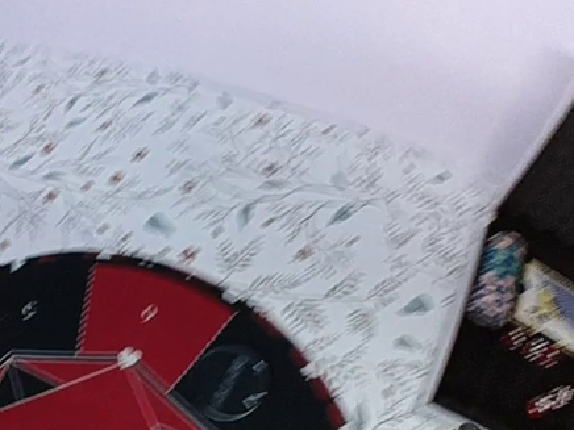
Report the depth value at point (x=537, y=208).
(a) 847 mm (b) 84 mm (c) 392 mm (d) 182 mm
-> (c)
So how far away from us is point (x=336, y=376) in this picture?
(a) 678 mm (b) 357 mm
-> (b)
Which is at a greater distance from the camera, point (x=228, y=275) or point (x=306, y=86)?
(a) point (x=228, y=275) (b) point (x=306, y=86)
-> (b)
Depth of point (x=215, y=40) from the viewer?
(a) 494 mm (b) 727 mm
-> (a)
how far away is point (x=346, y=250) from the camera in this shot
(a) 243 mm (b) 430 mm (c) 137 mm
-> (b)
